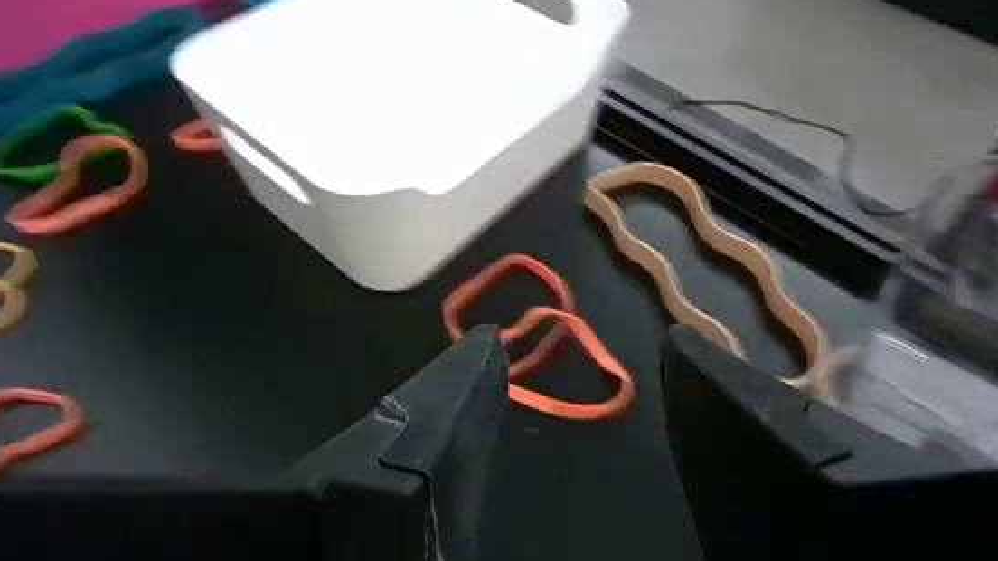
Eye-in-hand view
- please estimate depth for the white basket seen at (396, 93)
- 35.9 centimeters
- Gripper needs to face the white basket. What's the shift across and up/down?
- left by 9.6 centimeters and up by 2.2 centimeters
